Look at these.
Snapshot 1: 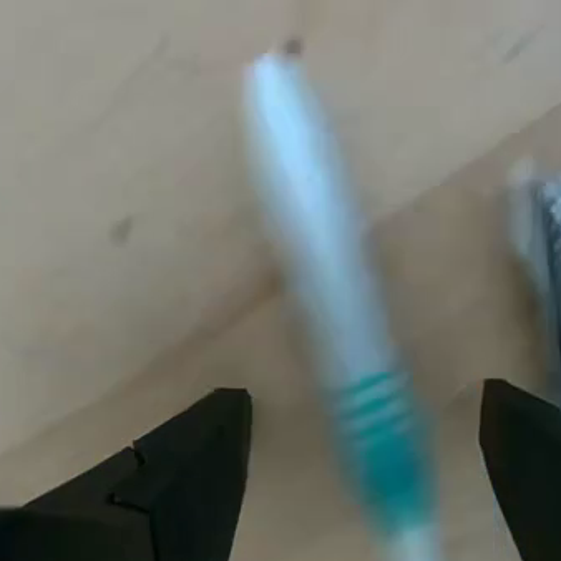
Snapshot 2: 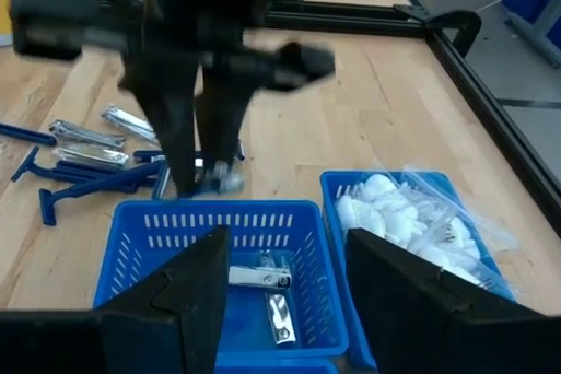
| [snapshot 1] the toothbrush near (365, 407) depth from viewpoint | 10 cm |
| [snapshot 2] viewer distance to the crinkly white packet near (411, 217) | 25 cm |
